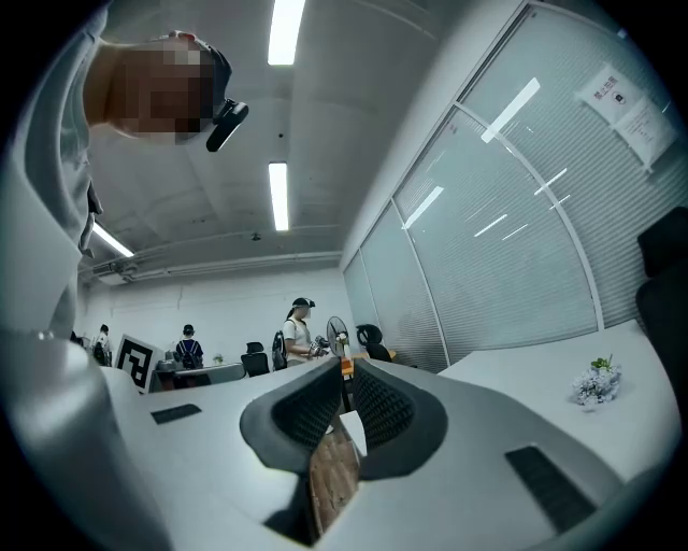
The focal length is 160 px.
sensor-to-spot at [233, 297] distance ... 3.3 meters
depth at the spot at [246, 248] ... 3.7 meters
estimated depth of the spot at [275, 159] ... 2.3 meters
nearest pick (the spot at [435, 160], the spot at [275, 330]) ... the spot at [435, 160]
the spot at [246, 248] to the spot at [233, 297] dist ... 1.2 meters
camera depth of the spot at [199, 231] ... 3.2 meters
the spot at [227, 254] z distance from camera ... 3.5 meters
